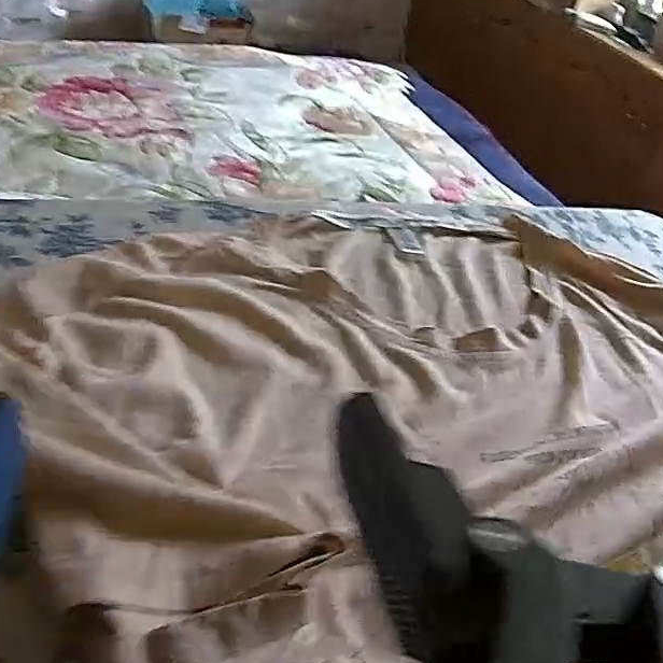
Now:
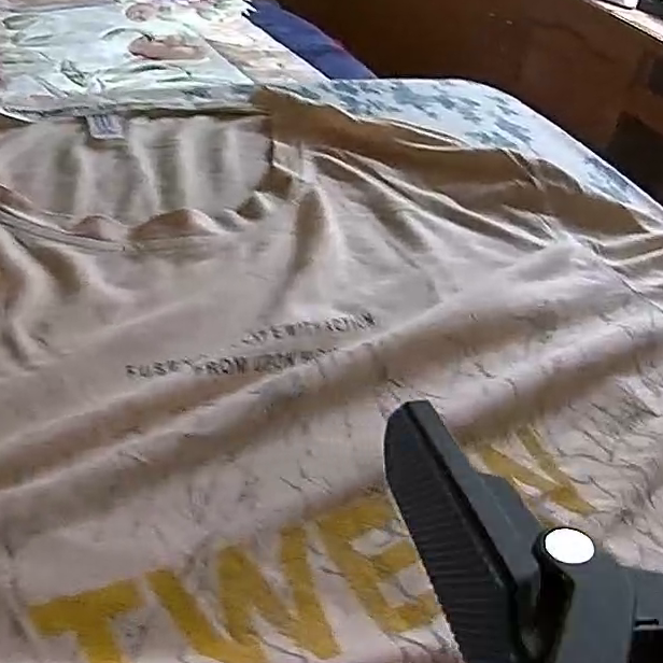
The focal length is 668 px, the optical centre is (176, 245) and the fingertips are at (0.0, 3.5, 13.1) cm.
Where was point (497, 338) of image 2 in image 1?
out of view
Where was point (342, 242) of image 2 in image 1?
[592, 363]
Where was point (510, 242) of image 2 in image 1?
out of view
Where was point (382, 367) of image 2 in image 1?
[631, 463]
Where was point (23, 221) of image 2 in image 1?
[372, 324]
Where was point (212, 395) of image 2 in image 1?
[536, 477]
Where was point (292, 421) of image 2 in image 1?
[582, 500]
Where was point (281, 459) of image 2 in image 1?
[579, 525]
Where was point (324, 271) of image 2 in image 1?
[586, 387]
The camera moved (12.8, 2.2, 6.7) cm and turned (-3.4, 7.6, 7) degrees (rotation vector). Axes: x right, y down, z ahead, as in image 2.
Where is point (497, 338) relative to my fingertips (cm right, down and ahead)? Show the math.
In image 1: out of view, so can't triangulate
Depth ≈ 25.8 cm
Right of the camera ≈ 13.6 cm
Down from the camera ≈ 3.9 cm
From the fingertips = (right, down, depth) − fingertips = (13.6, 3.9, 25.8) − (0.0, 3.5, 13.1) = (13.6, 0.4, 12.7) cm
Between the fingers? no
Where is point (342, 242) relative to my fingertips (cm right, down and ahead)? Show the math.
In image 1: (592, 363)
Lens distortion: too large to triangulate
Depth ≈ 30.0 cm
Right of the camera = (x − centre x) × depth ÷ focal length = (342 − 176) × 30.0 ÷ 668 = 7.5 cm
Down from the camera = (y − centre y) × depth ÷ focal length = (242 − 245) × 30.0 ÷ 668 = -0.1 cm
From the fingertips = (right, down, depth) − fingertips = (7.5, -0.1, 30.0) − (0.0, 3.5, 13.1) = (7.5, -3.6, 16.9) cm
Between the fingers? no
